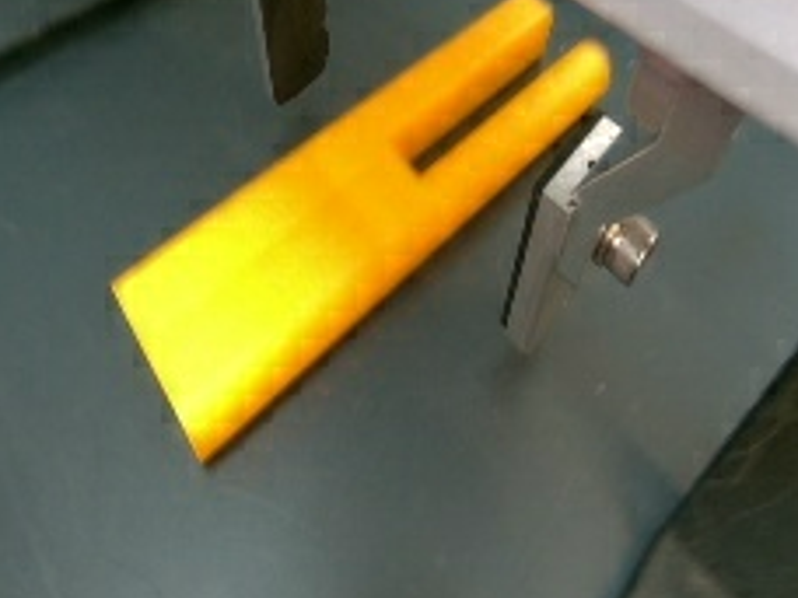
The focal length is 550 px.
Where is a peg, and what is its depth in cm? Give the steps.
Location: (425, 124)
Endpoints: (157, 377), (551, 10)
Span in the image = sqrt((551 - 157)^2 + (377 - 10)^2) = 538 px
Actual span: about 14.8 cm
Distance from the camera = focal length * actual span / span in the image = 550 * 14.8 / 538 = 15.1 cm
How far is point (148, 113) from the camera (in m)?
0.175
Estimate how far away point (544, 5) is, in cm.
18.1
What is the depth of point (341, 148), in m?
0.150
